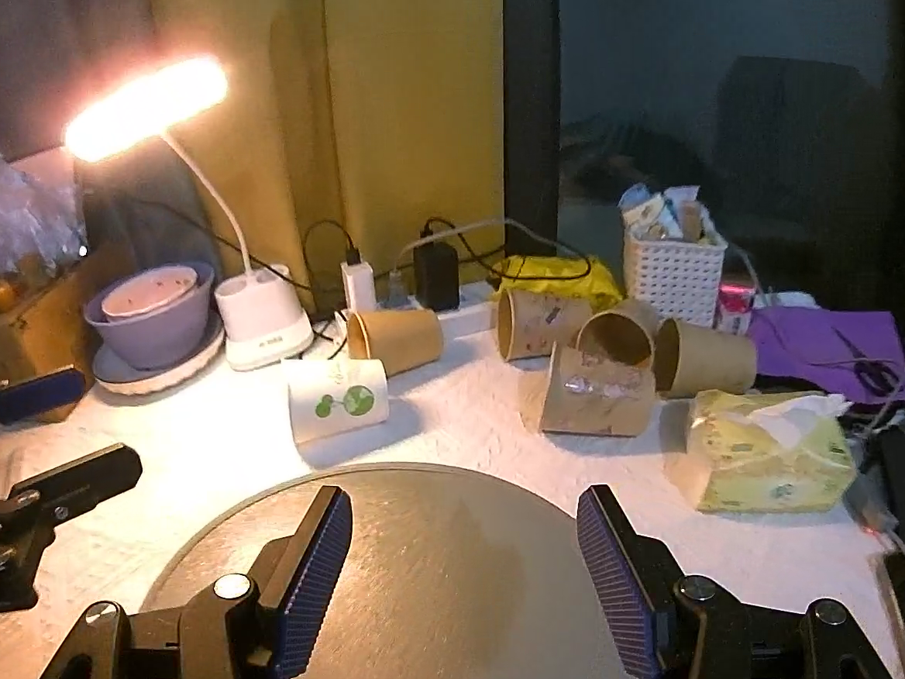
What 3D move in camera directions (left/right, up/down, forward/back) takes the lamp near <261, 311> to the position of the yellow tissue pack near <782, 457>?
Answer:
right by 43.7 cm, down by 12.3 cm and back by 23.5 cm
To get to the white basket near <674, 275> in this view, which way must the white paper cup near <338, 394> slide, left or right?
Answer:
right
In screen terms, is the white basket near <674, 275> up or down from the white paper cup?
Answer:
up
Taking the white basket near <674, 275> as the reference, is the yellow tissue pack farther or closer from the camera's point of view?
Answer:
closer
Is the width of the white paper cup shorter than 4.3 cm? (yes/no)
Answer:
no
